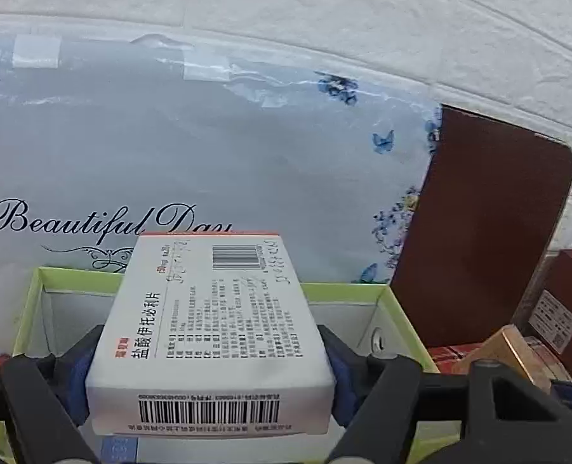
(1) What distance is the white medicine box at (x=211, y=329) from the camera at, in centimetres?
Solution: That's 13.5 cm.
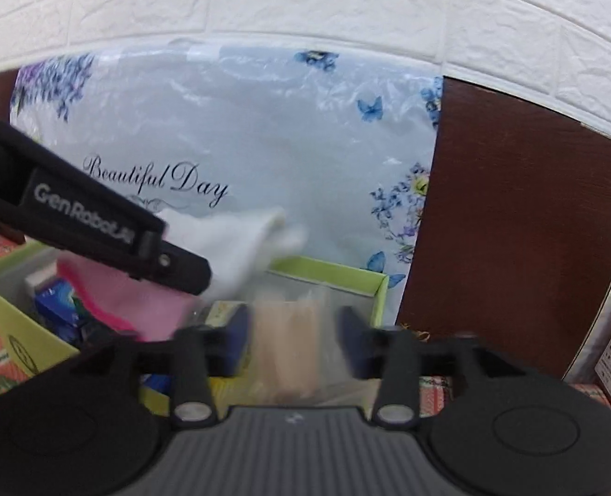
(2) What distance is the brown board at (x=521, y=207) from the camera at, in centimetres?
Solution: That's 22.7 cm.
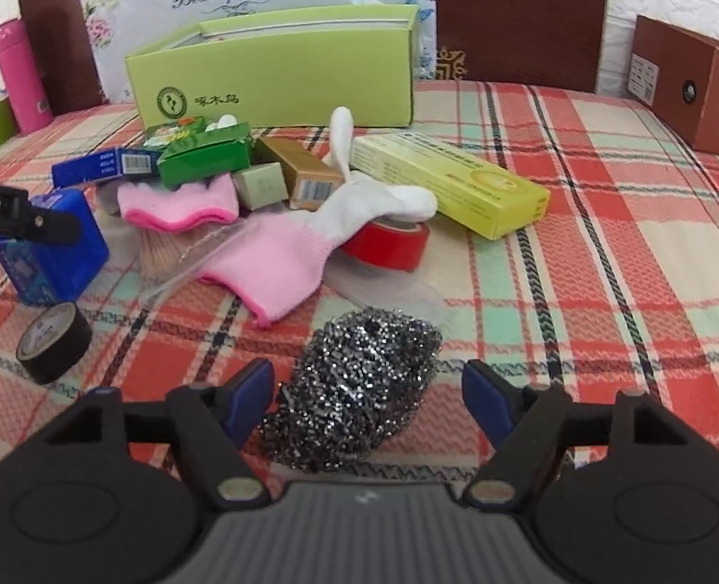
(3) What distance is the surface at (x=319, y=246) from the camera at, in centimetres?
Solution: That's 20.4 cm.
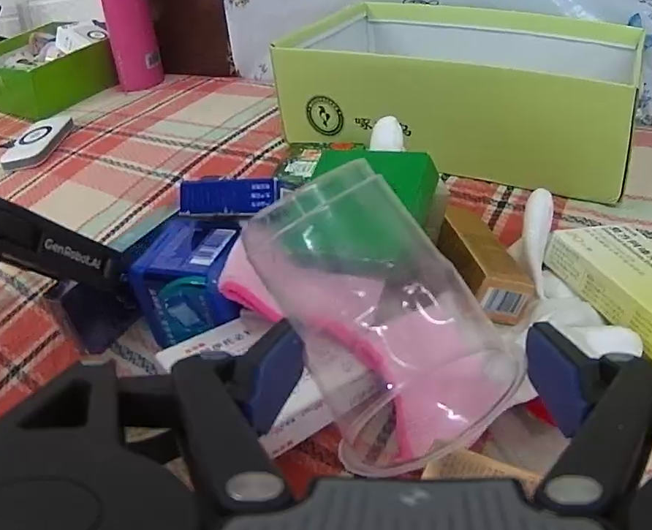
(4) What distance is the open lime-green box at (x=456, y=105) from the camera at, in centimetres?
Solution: That's 34.6 cm.
